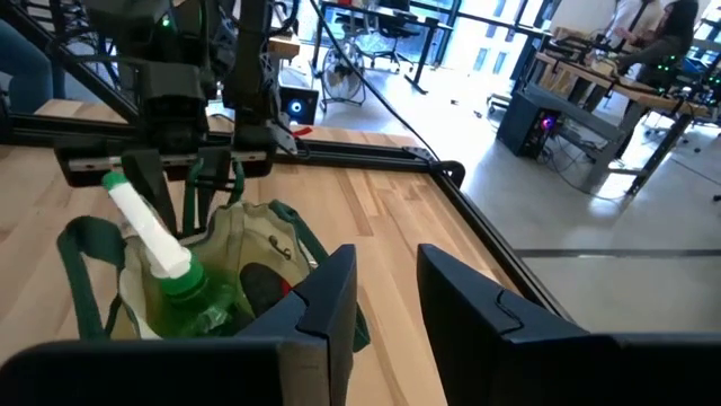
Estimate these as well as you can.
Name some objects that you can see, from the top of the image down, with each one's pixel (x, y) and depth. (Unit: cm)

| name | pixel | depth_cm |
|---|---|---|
| black office chair | [353, 27] | 361.0 |
| black office chair | [393, 28] | 394.4 |
| wooden desk | [657, 103] | 250.6 |
| black computer tower | [525, 126] | 309.7 |
| wooden desk | [386, 214] | 60.5 |

